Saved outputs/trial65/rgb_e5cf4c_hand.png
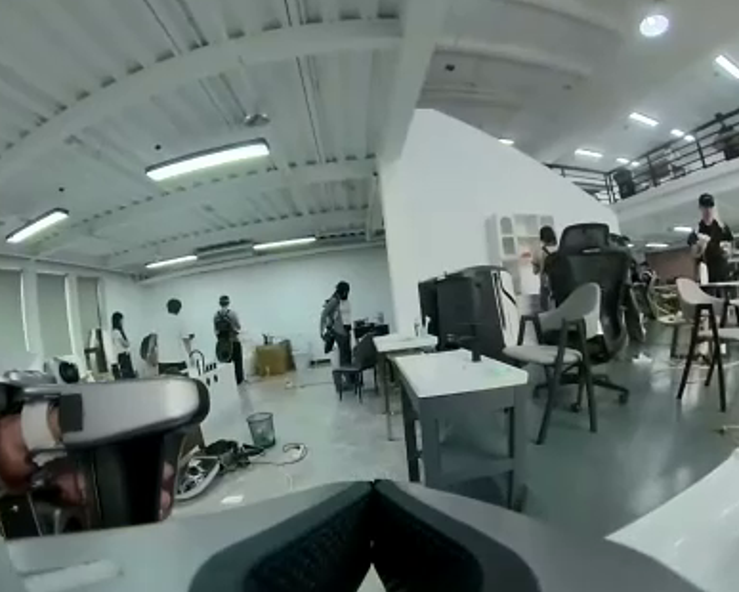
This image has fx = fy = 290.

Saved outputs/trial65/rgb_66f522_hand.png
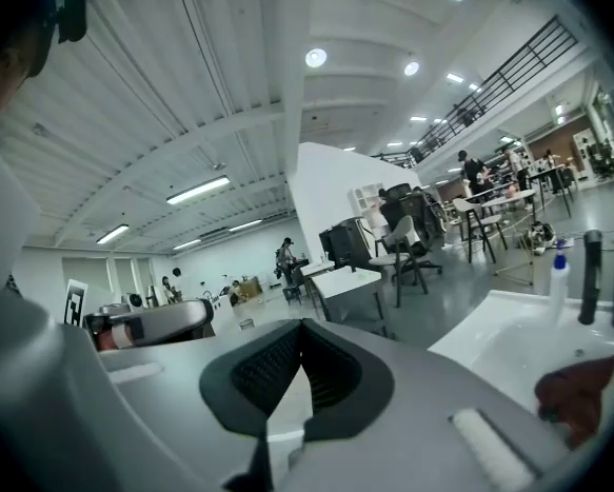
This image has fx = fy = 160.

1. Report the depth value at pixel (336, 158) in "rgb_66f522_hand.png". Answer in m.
Roughly 3.97 metres.
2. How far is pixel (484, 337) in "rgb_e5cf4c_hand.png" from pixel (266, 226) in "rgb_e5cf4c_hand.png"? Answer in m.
Roughly 3.90 metres.
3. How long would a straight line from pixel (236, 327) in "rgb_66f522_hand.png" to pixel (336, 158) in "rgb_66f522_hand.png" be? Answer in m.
Roughly 4.73 metres.
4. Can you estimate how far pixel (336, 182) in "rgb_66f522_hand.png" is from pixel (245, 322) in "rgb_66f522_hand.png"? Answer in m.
Roughly 3.68 metres.
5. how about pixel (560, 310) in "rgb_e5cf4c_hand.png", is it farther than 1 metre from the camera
Yes.
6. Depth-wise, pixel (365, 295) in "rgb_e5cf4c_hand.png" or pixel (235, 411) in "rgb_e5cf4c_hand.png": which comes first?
Pixel (235, 411) in "rgb_e5cf4c_hand.png".
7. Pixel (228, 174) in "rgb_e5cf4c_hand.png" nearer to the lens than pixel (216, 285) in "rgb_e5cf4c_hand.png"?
Yes.
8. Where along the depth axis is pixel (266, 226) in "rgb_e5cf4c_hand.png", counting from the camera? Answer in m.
Roughly 4.75 metres.
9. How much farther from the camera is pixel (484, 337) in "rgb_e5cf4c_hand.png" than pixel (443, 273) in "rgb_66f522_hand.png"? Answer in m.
0.89 metres.
